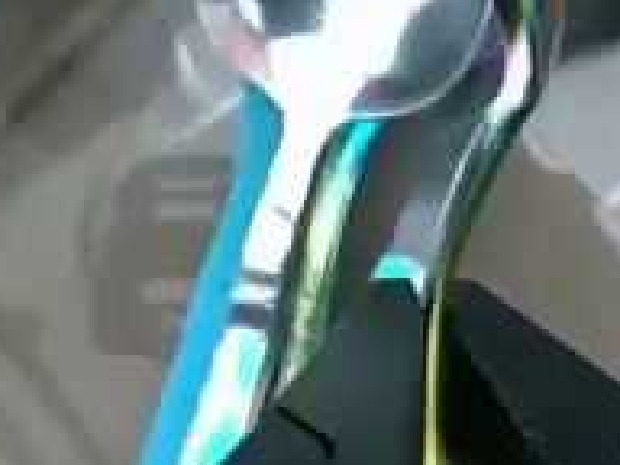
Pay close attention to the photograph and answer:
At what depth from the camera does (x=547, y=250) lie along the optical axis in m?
0.15

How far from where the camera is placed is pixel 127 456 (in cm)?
16.0

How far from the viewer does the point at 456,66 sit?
0.391 ft

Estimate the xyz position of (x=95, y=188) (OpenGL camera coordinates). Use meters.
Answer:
(-0.032, 0.007, -0.156)

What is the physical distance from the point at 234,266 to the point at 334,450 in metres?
0.07

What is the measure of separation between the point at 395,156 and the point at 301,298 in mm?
21

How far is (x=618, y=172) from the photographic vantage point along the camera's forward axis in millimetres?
144

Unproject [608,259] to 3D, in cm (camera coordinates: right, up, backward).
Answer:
(4.2, -0.4, -14.6)

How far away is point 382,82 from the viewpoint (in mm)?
122

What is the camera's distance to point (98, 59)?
0.503 ft

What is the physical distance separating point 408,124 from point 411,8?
14mm

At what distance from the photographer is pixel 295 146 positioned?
0.417ft

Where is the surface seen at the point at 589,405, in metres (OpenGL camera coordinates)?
(0.020, -0.012, -0.075)

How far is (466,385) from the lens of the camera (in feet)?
0.28

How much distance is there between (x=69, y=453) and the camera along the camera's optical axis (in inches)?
6.38
